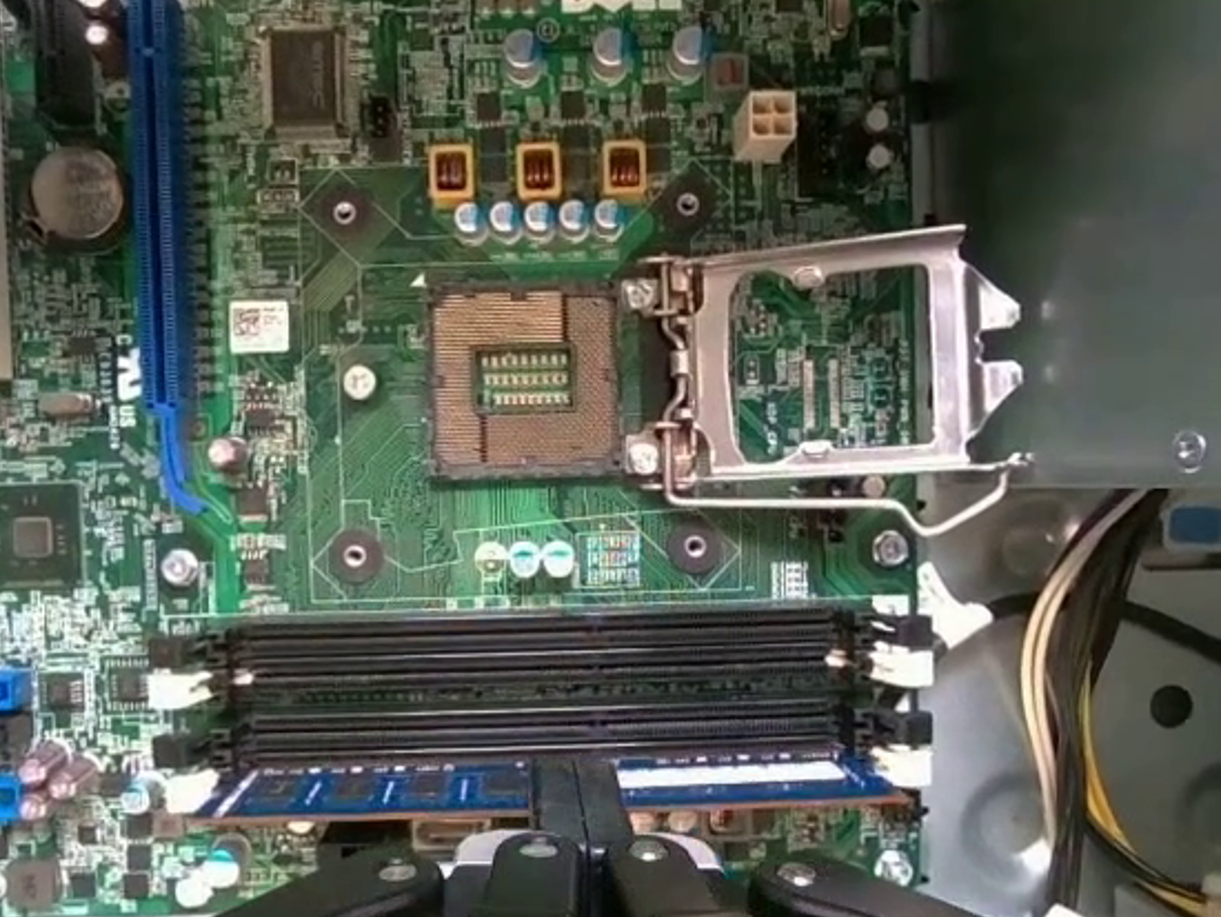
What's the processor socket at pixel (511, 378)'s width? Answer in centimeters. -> roughly 4.0 centimeters
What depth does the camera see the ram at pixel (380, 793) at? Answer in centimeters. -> roughly 17.6 centimeters
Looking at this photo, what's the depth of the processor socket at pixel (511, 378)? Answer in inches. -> roughly 7.6 inches
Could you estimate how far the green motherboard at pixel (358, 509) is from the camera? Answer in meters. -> roughly 0.195 meters
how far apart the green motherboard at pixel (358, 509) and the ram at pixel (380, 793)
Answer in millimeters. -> roughly 61 millimeters
